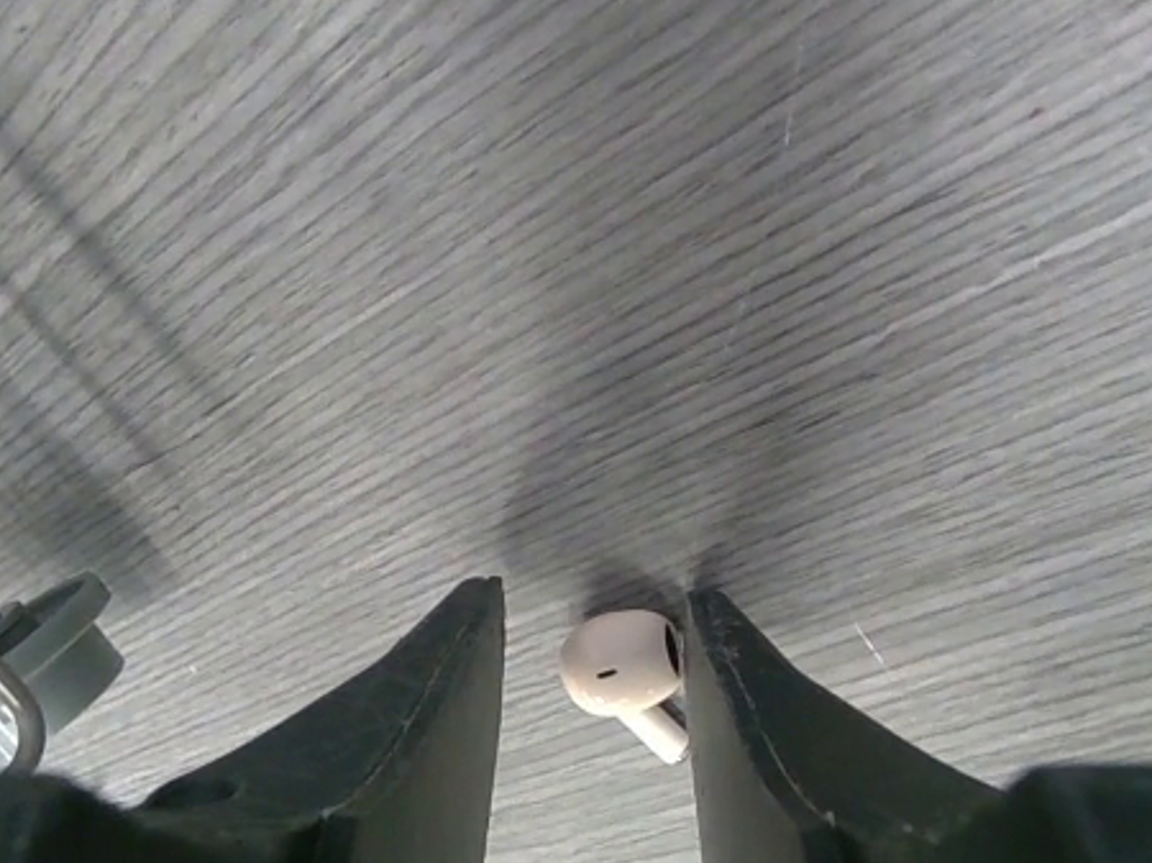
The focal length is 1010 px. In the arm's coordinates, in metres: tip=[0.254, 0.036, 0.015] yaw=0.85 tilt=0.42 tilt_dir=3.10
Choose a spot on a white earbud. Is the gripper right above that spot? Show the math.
White earbud: pixel (618, 656)
Going straight down, the gripper lands at: (597, 592)
Gap right in the image ≈ 0.005 m
Gap up in the image ≈ -0.006 m
Image right, in the arm's axes = (cos(yaw), sin(yaw)) = (cos(0.85), sin(0.85)) = (0.660, 0.751)
Image up, in the arm's axes = (-sin(yaw), cos(yaw)) = (-0.751, 0.660)
Move = gap right * image right + gap up * image up = 0.005 * (0.660, 0.751) + (-0.006) * (-0.751, 0.660) = (0.008, 0.000) m
Goal = tip + move = (0.254, 0.036) + (0.008, 0.000) = (0.262, 0.036) m
Distance to move = sqrt(0.008^2 + 0.000^2) = 0.008 m
Lined up (within 0.02 m)? 0.008 < 0.02, so yes
